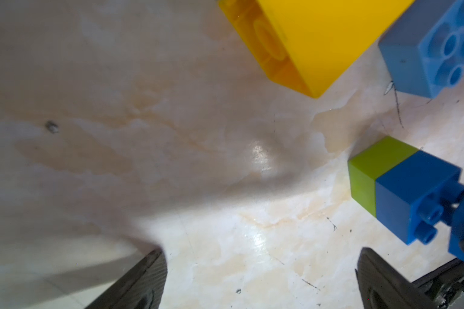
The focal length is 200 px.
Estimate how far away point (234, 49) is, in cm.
7.3
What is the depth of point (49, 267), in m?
0.079
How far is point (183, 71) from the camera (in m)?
0.070
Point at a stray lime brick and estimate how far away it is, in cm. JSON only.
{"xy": [389, 151], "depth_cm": 11.5}
